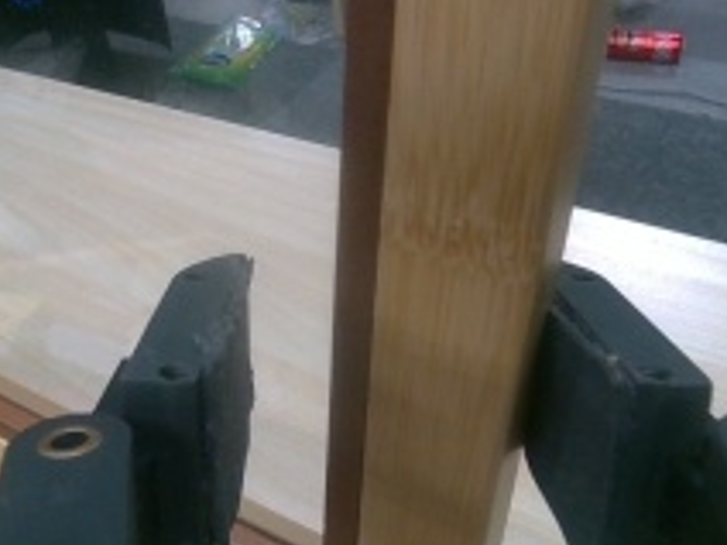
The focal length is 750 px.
How far is point column 375, row 481 to point column 694, row 502?
[a] 73 mm [b] 124 mm [c] 25 mm [d] 43 mm
[d] 43 mm
How far is point column 533, row 430 to point column 29, row 526?
[a] 55 mm [b] 88 mm
[a] 55 mm
How far is point column 694, row 104 to point column 368, row 502?
[a] 746 mm [b] 1511 mm
[b] 1511 mm
Checking: how far is point column 694, row 104 from my camera right now?
[a] 1440 mm [b] 3166 mm
[a] 1440 mm
Please tell me the depth of point column 533, row 430 as seen from the camera.
[a] 169 mm [b] 327 mm [c] 87 mm
[c] 87 mm
Of point column 375, row 481 and point column 680, row 114, which lies nearer to the camera?
[a] point column 375, row 481 [b] point column 680, row 114
[a] point column 375, row 481
What's the camera depth reading for point column 694, row 502?
[a] 72 mm [b] 141 mm [c] 275 mm [d] 536 mm
[a] 72 mm
